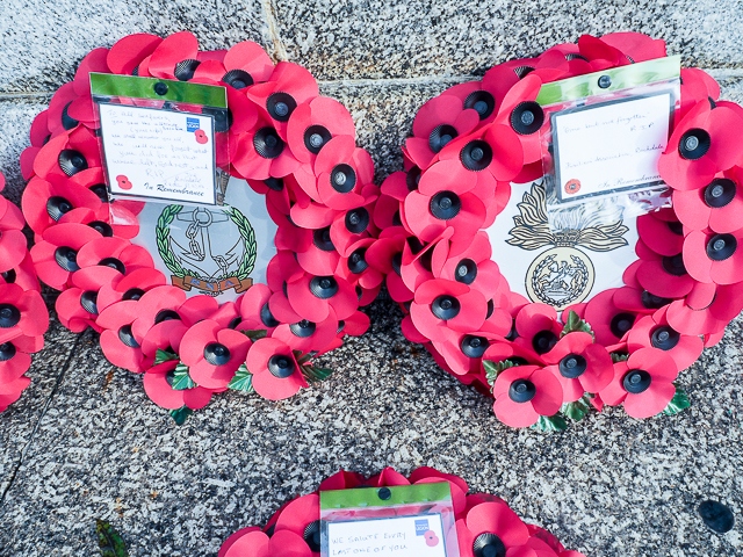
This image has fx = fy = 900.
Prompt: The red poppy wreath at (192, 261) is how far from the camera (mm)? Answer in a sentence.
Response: Along the camera's viewing axis, the red poppy wreath at (192, 261) is 1106 mm out.

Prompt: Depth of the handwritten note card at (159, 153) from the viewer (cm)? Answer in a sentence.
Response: The handwritten note card at (159, 153) is at a depth of 99.2 cm.

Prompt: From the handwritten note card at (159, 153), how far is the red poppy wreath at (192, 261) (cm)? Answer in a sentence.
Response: Measured in 3D, the distance from the handwritten note card at (159, 153) to the red poppy wreath at (192, 261) is 16.4 cm.

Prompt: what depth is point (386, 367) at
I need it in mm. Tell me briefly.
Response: The z-distance from the camera to point (386, 367) is 1124 mm.

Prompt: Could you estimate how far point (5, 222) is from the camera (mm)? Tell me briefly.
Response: Point (5, 222) lies at roughly 1063 mm from the camera.

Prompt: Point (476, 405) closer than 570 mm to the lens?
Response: No

